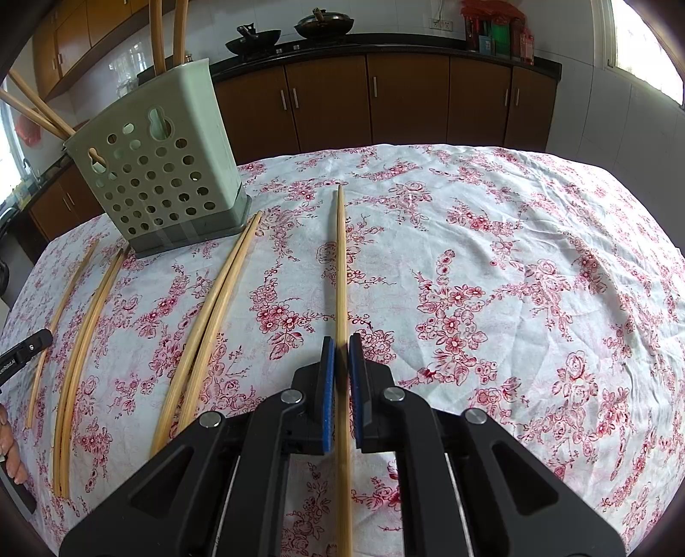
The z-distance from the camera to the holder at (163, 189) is 0.163 meters.
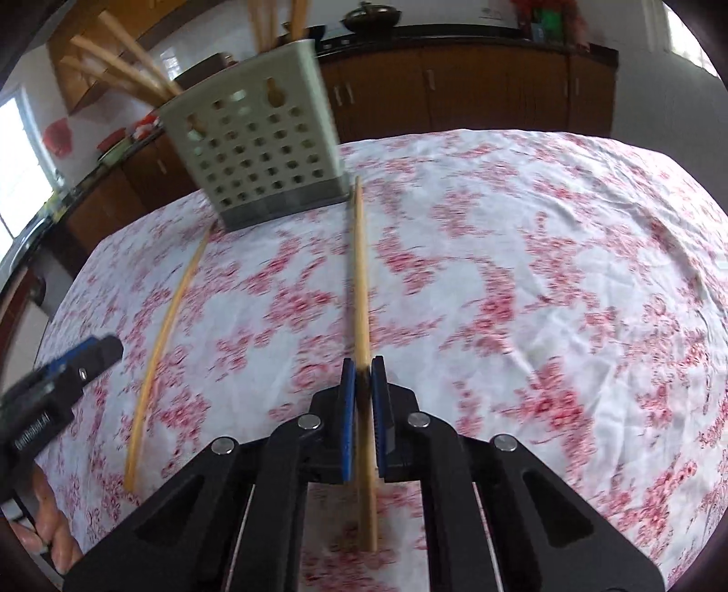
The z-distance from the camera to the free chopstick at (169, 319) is 0.184 meters.
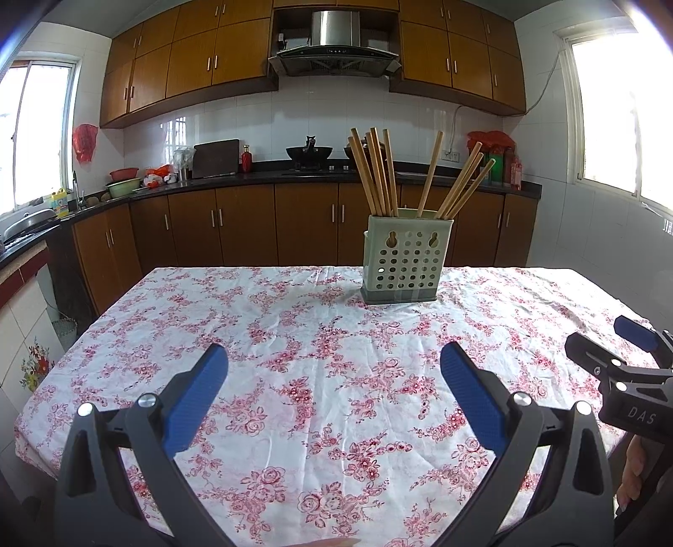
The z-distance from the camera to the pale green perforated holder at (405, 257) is 0.381 meters.
